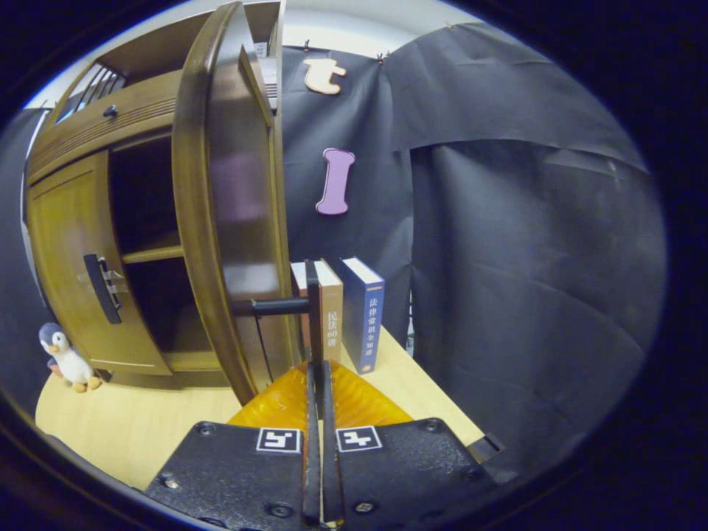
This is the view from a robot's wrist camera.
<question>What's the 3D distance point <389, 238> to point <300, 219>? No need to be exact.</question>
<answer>43 cm</answer>
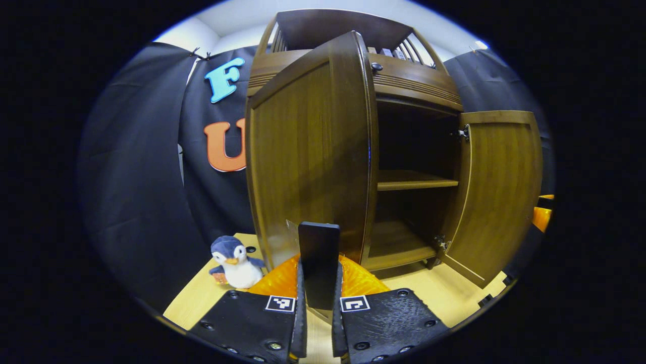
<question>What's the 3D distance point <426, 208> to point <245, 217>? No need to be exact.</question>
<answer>82 cm</answer>
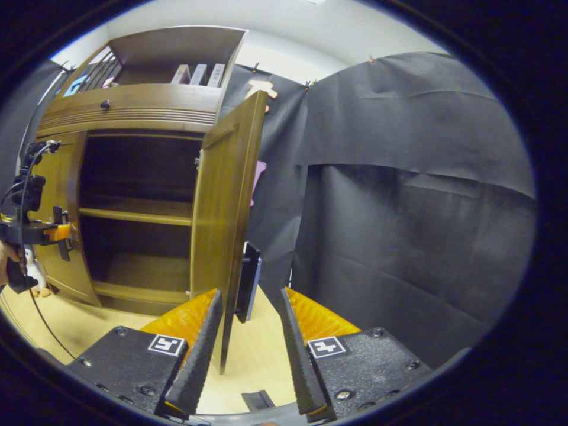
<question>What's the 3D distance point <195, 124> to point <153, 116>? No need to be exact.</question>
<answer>11 cm</answer>
